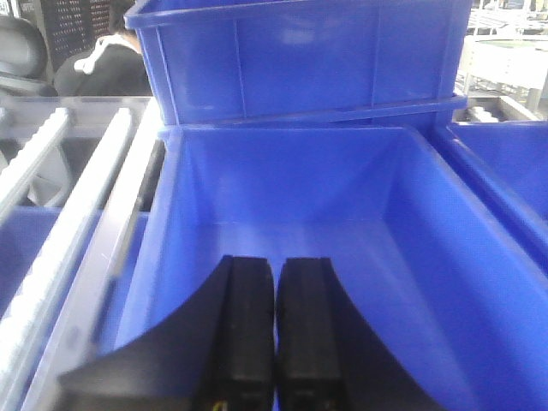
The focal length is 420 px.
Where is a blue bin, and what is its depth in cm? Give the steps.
Pixel: (231, 60)
Endpoints: (145, 62), (457, 62)
Size in pixels = 457 - 145 = 312 px
Actual size ≈ 42.9 cm
Depth = focal length * actual size / size in pixels = 420 * 42.9 / 312 = 57.8 cm
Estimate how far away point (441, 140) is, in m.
0.604
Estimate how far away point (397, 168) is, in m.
0.629
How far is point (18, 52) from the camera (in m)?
1.042
